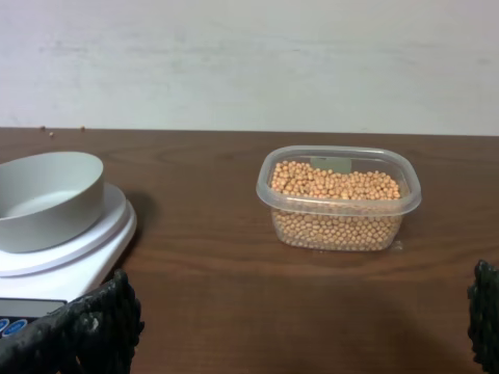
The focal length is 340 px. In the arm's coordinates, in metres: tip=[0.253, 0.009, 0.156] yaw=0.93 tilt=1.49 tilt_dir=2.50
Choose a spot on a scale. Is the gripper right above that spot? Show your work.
Scale: at (22, 284)
Going straight down, the gripper lands: below the picture
Gap right in the picture ≈ -0.236 m
Gap up in the picture ≈ 0.139 m
Picture right, in the arm's axes = (cos(yaw), sin(yaw)) = (cos(0.93), sin(0.93)) = (0.598, 0.802)
Picture up, in the arm's axes = (-sin(yaw), cos(yaw)) = (-0.802, 0.598)
Move = gap right · picture right + gap up · picture up = -0.236 · (0.598, 0.802) + 0.139 · (-0.802, 0.598) = (-0.253, -0.106) m
New position = tip + move = (0.253, 0.009) + (-0.253, -0.106) = (0.000, -0.097) m
Length of the move = √((-0.253)² + (-0.106)²) = 0.274 m
Lined up (within 0.02 m)? 0.274 ≥ 0.02, so no
